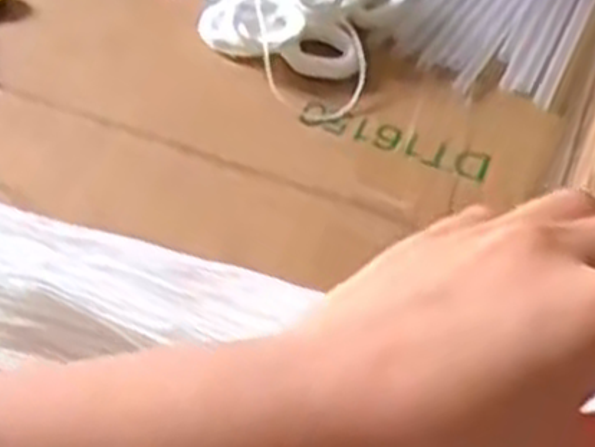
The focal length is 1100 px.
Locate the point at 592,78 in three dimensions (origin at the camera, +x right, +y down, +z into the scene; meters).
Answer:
(0.103, -0.051, 0.398)

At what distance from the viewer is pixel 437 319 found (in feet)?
0.710

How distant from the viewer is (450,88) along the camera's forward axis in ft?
1.271

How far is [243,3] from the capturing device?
0.384 metres

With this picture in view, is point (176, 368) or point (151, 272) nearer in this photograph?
point (176, 368)

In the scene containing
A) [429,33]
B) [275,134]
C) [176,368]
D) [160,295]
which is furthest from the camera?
[429,33]

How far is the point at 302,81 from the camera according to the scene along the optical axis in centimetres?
37.9

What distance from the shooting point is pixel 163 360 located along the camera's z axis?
21.2 cm

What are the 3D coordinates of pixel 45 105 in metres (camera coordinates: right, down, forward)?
(-0.085, -0.040, 0.364)

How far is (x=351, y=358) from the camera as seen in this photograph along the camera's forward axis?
0.692 feet

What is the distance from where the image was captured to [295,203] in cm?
35.0

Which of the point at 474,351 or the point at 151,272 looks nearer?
the point at 474,351

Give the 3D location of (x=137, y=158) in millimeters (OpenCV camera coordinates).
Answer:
(-52, -21, 355)

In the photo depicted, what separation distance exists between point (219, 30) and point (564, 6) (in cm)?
13.5

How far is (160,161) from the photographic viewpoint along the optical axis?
35.6 cm

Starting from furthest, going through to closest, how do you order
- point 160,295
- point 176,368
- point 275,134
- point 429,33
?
point 429,33, point 275,134, point 160,295, point 176,368

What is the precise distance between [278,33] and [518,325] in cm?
19.4

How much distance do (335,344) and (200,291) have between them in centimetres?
8.7

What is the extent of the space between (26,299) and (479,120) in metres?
0.173

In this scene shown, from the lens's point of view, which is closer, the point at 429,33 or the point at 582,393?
the point at 582,393

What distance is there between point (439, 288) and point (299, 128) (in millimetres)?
155

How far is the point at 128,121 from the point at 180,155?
0.074ft

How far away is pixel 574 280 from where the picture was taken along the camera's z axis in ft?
0.711
